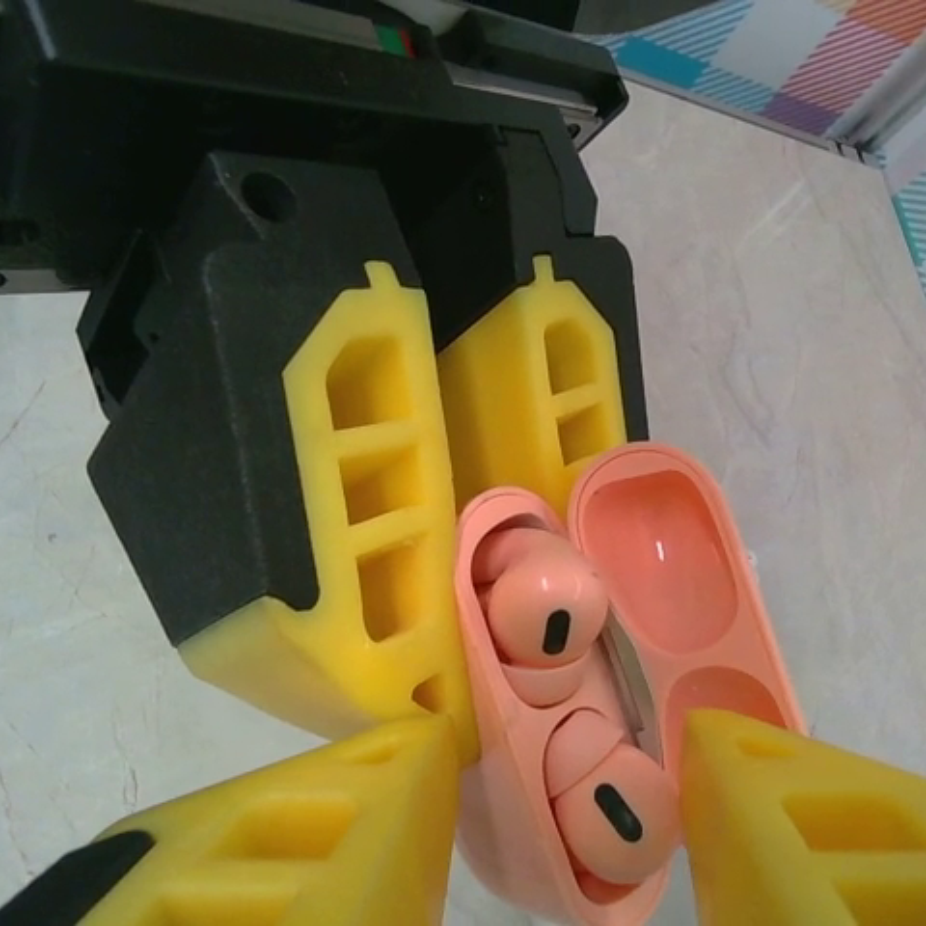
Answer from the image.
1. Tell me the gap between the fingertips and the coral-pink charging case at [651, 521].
roughly 3.2cm
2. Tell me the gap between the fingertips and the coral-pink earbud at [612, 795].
roughly 0.8cm
